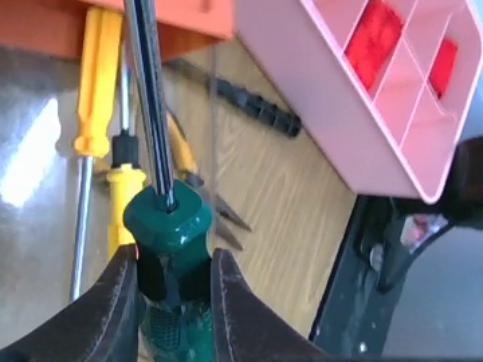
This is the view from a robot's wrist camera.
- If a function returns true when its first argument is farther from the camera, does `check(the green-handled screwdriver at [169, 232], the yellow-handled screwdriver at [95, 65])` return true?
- no
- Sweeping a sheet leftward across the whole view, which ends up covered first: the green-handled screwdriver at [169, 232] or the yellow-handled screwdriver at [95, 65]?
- the green-handled screwdriver
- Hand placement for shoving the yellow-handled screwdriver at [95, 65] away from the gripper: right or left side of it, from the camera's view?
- right
